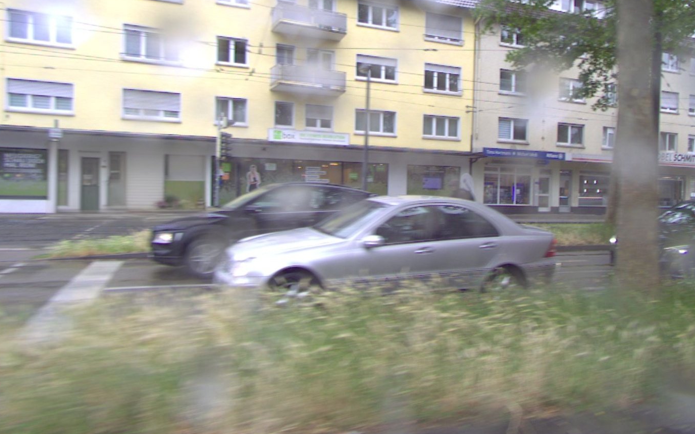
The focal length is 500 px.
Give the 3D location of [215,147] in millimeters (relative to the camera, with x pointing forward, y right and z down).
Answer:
(21095, -5387, -2767)

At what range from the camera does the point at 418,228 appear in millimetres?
6113

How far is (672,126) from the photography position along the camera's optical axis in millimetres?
33787

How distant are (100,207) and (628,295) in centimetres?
2299

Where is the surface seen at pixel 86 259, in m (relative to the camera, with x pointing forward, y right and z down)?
(9.92, -4.86, 0.76)

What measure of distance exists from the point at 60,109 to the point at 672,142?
36889 mm

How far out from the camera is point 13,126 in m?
21.9

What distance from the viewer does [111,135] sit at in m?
23.0

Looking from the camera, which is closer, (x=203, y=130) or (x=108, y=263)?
(x=108, y=263)

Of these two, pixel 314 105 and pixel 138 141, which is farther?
pixel 314 105

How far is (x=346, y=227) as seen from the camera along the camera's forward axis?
611 centimetres

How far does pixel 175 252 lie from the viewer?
312 inches

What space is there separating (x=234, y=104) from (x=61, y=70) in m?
7.19

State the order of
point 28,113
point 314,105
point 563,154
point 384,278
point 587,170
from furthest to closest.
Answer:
point 587,170 → point 563,154 → point 314,105 → point 28,113 → point 384,278

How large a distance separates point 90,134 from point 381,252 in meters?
20.9

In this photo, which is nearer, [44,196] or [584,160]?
[44,196]

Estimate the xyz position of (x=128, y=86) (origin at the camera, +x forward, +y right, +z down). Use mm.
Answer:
(23164, -9726, -5638)

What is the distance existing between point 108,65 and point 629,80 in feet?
75.4

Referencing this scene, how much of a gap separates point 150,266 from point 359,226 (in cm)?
455

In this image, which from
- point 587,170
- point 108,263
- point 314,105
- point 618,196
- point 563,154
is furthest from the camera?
point 587,170

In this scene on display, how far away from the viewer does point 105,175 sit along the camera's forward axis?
23.1m

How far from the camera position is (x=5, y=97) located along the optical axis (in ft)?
71.8

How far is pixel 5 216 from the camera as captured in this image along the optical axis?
19.3 meters
